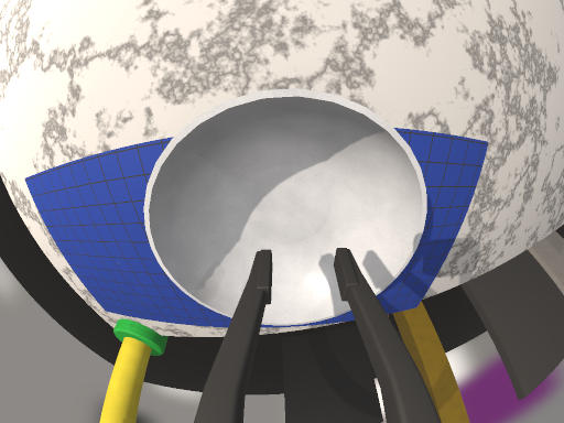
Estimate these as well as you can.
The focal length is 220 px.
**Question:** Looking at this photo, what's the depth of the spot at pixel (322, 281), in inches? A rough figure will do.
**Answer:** I'd estimate 7 inches.

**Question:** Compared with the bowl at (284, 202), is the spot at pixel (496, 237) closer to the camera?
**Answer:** No.

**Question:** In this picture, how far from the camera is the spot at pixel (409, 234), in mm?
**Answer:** The camera is 119 millimetres from the spot at pixel (409, 234).

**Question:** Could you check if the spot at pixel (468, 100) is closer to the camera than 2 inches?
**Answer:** No.

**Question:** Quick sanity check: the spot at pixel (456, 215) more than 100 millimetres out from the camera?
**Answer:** Yes.

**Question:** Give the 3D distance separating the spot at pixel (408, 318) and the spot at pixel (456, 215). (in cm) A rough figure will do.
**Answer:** Approximately 147 centimetres.

